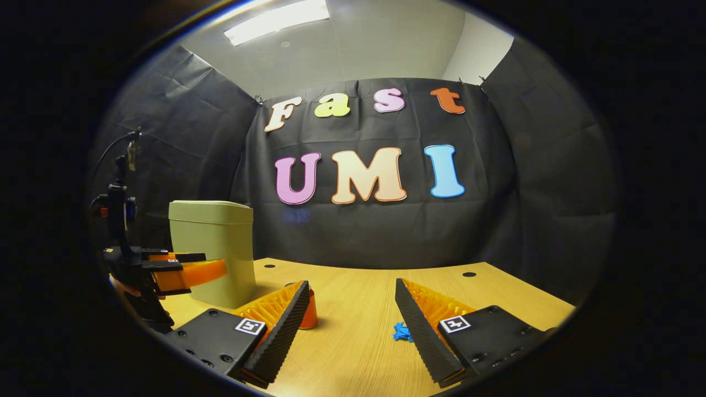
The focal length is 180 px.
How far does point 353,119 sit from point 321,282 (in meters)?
0.887

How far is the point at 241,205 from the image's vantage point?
0.386 metres

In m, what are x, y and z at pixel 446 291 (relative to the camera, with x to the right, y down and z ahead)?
(0.291, 0.255, 0.439)

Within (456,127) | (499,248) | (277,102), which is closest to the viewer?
(499,248)

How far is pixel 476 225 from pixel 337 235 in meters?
0.618

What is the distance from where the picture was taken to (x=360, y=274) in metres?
0.678

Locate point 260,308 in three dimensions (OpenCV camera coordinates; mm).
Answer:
(-57, 68, 91)

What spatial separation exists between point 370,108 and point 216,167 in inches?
39.09

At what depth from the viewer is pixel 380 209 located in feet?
2.454

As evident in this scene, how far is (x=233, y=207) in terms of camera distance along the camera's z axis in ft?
1.122

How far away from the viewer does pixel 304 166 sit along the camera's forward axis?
0.880 meters

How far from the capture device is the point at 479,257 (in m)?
0.629

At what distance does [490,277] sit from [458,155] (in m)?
0.594

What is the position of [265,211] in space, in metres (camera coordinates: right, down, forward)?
(-0.465, -0.030, 0.933)

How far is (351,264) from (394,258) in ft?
0.636

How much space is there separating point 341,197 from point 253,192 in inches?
22.46

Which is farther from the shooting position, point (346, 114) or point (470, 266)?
point (346, 114)

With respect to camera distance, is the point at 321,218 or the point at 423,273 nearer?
the point at 423,273

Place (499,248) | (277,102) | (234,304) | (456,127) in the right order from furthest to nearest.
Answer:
(277,102), (456,127), (499,248), (234,304)

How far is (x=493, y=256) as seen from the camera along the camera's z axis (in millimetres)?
607

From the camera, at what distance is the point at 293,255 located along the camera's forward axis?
0.873 meters

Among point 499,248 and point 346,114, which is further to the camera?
point 346,114

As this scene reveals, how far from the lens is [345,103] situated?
873mm
